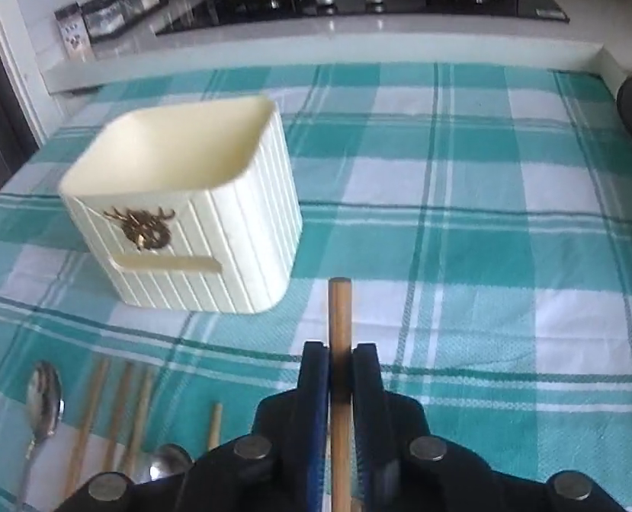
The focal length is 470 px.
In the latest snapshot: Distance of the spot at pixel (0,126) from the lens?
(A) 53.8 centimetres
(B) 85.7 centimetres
B
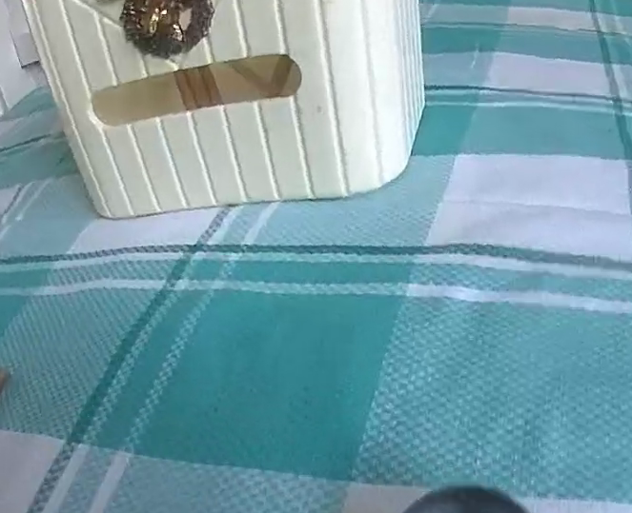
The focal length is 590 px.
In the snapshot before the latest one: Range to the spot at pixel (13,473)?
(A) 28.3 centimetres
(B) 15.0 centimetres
A
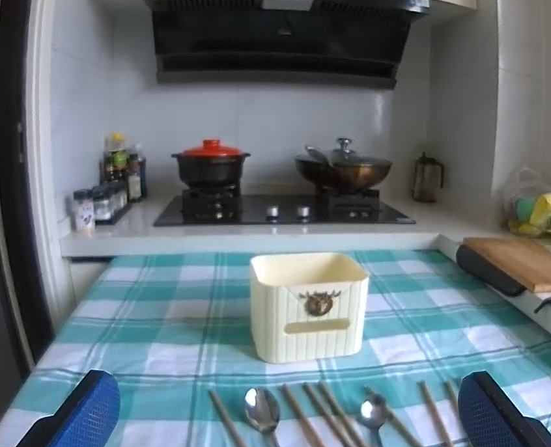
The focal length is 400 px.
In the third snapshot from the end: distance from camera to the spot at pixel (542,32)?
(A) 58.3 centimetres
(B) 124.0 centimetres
A
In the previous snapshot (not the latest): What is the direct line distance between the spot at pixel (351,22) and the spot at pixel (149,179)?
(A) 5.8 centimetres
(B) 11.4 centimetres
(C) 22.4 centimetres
B
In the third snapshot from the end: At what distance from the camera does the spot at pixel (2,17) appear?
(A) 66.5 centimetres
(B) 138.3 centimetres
A
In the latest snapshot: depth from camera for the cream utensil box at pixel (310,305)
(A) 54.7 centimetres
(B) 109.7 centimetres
A
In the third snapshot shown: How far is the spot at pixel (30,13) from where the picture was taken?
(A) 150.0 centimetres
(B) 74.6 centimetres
B
